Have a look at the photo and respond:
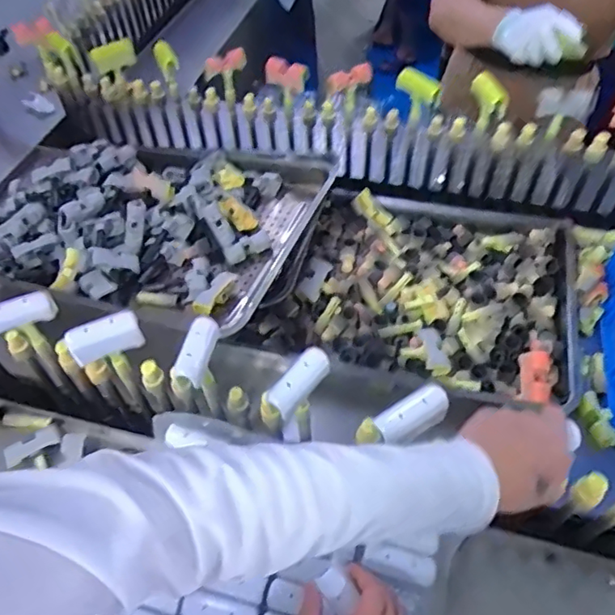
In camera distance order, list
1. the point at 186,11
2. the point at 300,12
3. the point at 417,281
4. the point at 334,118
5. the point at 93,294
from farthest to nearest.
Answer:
the point at 300,12
the point at 186,11
the point at 334,118
the point at 417,281
the point at 93,294

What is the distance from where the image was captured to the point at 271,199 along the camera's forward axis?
3.233 ft

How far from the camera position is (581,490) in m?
0.552

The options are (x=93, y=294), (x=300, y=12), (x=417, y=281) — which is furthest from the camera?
(x=300, y=12)

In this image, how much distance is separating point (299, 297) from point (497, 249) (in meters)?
0.364

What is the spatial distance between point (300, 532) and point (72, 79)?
100.7cm

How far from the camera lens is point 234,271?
0.856 metres

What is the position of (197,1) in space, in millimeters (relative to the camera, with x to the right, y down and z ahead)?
(-321, -891, 1566)

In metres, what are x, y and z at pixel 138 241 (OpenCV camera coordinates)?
(-0.277, -0.108, 0.890)

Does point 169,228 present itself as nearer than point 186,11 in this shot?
Yes

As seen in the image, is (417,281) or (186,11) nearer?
(417,281)

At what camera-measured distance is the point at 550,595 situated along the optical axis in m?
0.729

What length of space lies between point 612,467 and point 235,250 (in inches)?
24.25

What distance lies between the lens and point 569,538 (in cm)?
65.6

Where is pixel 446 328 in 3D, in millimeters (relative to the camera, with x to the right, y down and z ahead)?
(216, 32, 848)

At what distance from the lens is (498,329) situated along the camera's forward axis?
2.737 ft

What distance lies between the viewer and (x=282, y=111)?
1.030m

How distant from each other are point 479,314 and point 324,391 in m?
0.281

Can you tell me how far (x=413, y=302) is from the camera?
88.2 centimetres

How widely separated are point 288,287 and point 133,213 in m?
0.286

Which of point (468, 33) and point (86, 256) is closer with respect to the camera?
point (86, 256)

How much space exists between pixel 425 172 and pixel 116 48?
24.07 inches

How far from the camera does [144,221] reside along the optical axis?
2.916 feet
